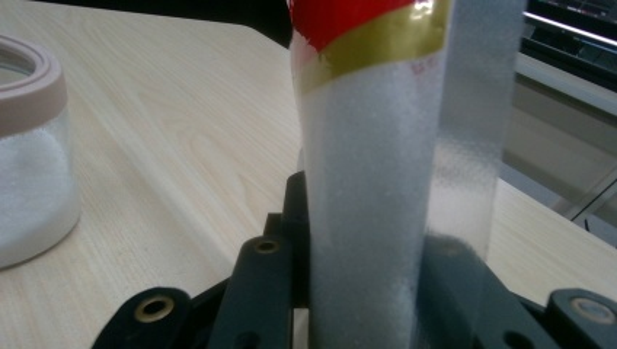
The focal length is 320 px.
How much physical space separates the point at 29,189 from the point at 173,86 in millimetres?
247

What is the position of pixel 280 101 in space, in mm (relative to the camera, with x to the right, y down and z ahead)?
(-37, -96, 417)

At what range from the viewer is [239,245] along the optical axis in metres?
0.212

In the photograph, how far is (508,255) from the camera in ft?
0.960

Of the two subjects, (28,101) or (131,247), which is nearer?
(28,101)

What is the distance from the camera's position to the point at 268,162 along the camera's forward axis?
298 mm

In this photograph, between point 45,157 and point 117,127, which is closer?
point 45,157

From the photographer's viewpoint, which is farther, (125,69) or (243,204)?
(125,69)

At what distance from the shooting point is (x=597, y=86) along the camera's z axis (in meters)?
0.927

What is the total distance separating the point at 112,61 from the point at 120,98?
90 millimetres

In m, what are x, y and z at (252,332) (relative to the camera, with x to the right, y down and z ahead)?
(-0.009, 0.027, 0.053)

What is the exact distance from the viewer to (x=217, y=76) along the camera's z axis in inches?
16.57

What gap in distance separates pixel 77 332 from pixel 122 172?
4.71 inches

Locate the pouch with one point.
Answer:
[379,181]

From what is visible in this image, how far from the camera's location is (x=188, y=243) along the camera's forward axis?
0.658 feet

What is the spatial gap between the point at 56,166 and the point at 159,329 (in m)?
0.137

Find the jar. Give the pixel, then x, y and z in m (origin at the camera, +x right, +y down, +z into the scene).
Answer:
[29, 153], at (-0.118, -0.009, 0.133)

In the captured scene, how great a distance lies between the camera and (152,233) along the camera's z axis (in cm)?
19.8

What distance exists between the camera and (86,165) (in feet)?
0.748
